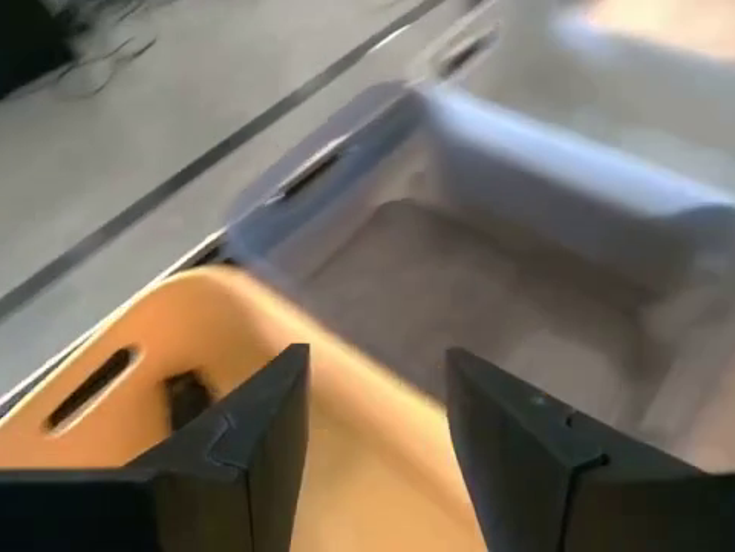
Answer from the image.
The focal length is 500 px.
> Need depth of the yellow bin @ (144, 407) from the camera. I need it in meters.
Around 0.225 meters.
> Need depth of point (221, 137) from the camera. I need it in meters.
Around 1.841 meters.
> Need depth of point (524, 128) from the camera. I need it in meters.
Around 0.251 meters.
